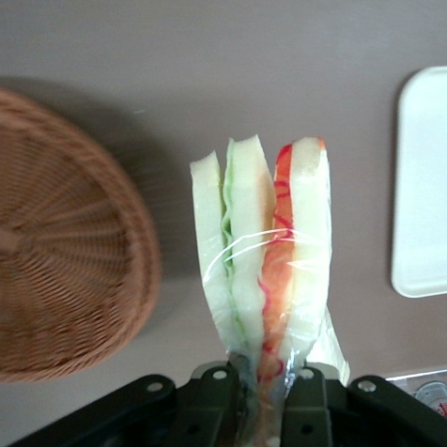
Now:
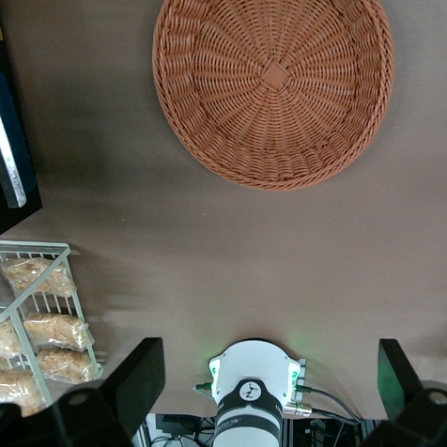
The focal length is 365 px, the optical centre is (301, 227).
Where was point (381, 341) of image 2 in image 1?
on the gripper
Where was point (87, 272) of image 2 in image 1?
out of view
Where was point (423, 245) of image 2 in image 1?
hidden
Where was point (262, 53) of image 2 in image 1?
out of view
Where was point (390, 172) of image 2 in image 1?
hidden
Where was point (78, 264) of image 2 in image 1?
out of view
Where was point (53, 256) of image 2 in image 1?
out of view
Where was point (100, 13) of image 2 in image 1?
out of view
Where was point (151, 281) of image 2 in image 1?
out of view
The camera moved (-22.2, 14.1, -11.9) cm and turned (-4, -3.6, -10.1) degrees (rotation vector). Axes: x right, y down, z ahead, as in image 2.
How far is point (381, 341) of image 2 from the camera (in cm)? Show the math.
Match in image 1: it moves with the camera, so can't triangulate
Estimated depth ≈ 14.4 cm
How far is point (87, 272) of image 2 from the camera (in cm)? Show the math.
Match in image 1: out of view, so can't triangulate
Estimated depth ≈ 64.9 cm
